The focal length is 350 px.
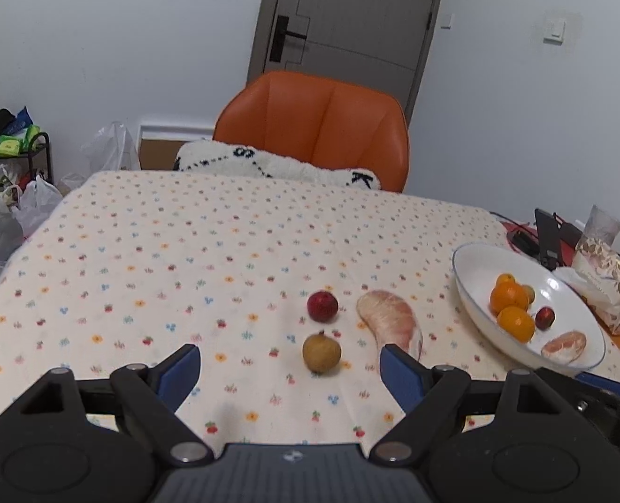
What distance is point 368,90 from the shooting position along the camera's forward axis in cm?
81.9

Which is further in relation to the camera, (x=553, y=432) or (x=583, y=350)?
(x=583, y=350)

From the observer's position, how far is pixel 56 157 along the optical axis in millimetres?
1415

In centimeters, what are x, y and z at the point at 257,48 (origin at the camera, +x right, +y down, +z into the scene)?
(-23.2, -95.3, 141.8)

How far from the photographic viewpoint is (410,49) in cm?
156.3

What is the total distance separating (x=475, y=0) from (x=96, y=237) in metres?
1.743

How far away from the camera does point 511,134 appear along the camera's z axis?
1.100 m

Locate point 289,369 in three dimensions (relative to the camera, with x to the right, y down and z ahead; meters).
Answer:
(-0.013, 0.080, 0.227)

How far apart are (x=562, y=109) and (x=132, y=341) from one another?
1.272m

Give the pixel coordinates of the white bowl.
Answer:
[474,301]

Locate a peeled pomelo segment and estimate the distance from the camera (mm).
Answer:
[389,322], 267 mm

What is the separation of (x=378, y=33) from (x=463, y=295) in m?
1.667

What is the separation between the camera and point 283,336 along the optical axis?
0.827ft

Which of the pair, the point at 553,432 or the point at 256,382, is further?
the point at 256,382

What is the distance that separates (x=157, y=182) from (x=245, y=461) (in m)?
0.450

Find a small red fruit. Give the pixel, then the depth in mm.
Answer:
(322, 305), 268 mm

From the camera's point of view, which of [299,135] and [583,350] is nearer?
[583,350]

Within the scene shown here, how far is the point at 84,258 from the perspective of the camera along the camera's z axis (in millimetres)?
272

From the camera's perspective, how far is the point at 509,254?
1.282ft

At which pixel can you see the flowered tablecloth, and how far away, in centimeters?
(155, 273), 27.9 centimeters

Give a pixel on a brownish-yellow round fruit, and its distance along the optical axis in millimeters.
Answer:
[321,352], 221 millimeters

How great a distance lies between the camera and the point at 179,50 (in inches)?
52.80
